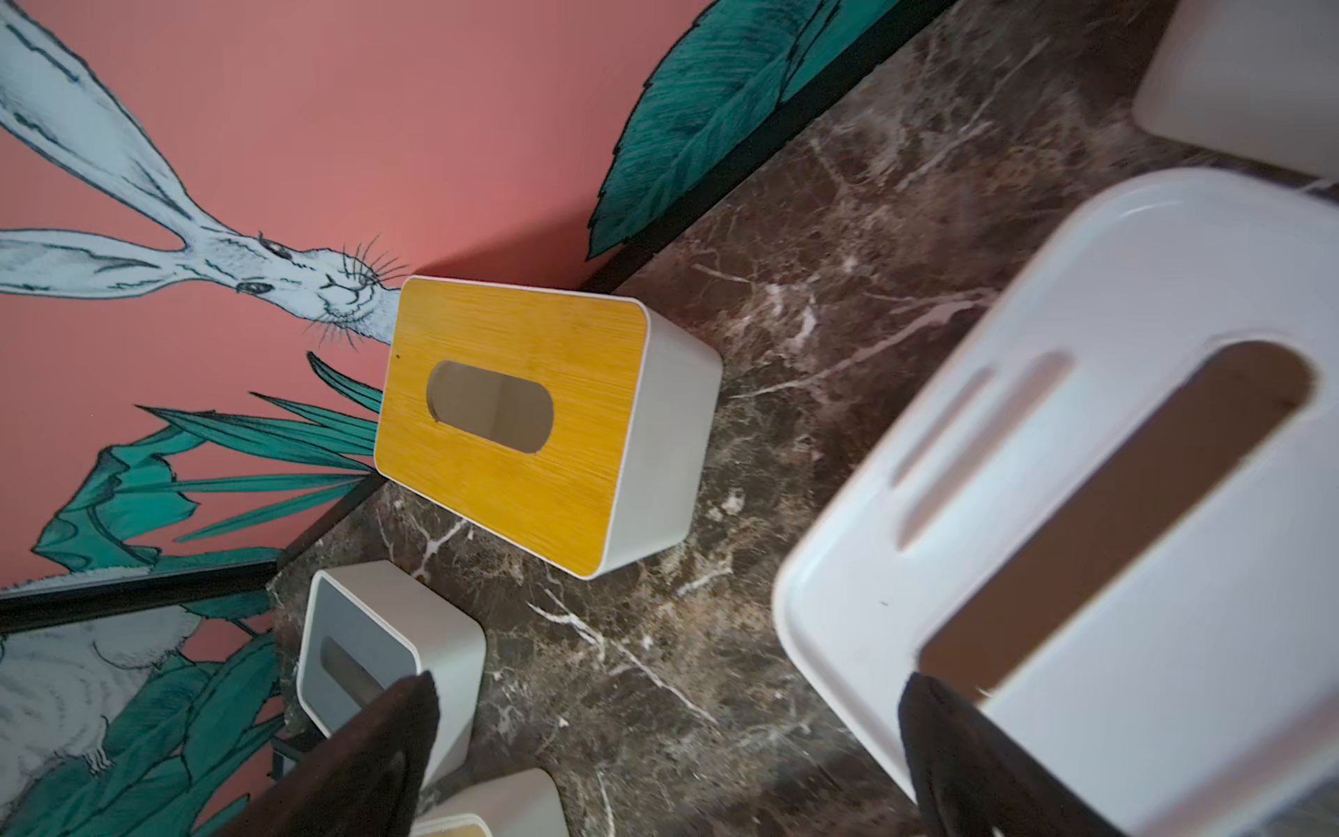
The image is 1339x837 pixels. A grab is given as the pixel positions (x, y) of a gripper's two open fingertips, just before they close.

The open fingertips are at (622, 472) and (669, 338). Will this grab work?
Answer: No

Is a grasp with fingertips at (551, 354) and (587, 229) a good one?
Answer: No

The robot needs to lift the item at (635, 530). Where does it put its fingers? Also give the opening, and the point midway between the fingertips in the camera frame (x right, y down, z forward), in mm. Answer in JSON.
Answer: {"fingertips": [[522, 396], [544, 281]], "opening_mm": 67, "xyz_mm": [-79, -52, 287]}

